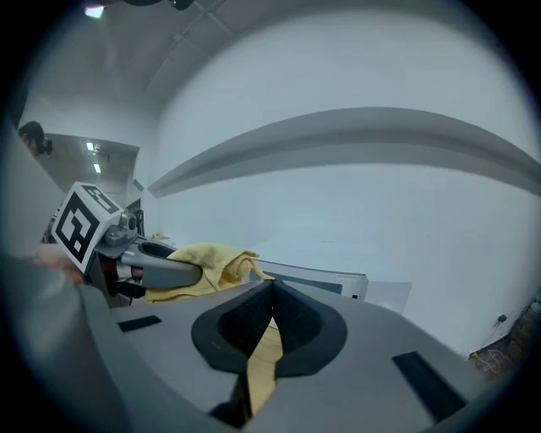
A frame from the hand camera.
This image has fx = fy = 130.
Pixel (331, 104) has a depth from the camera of 36.1 cm.
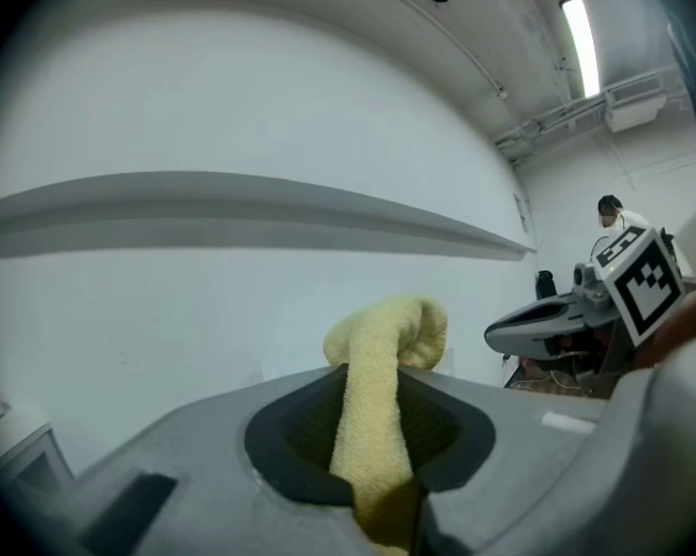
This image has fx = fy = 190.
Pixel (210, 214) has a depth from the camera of 50.8 cm.
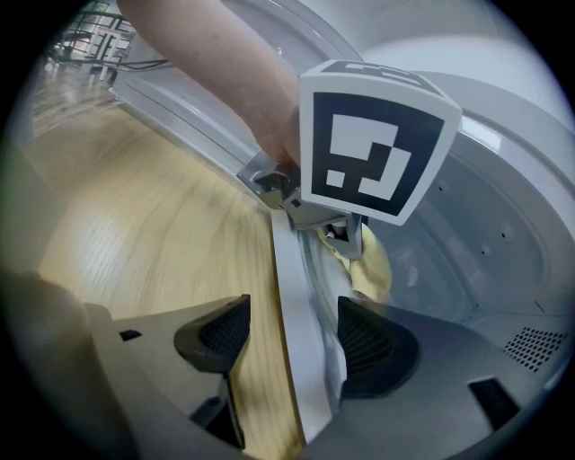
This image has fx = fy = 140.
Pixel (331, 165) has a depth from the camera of 7.4 cm.
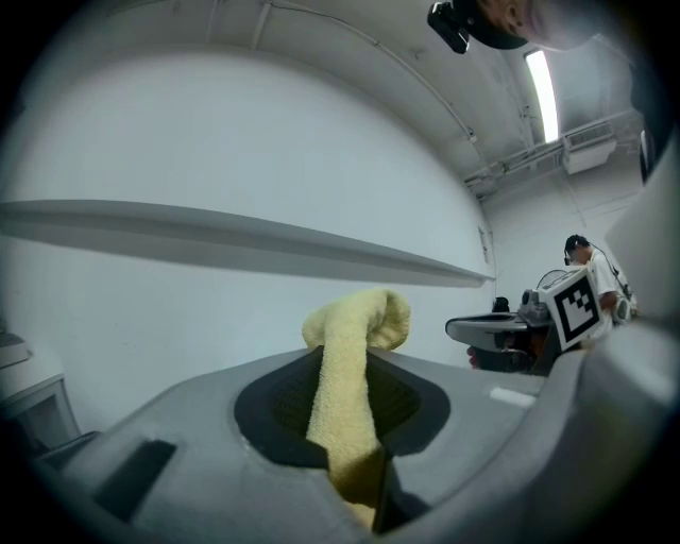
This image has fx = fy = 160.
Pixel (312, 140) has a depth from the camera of 66.4 cm.
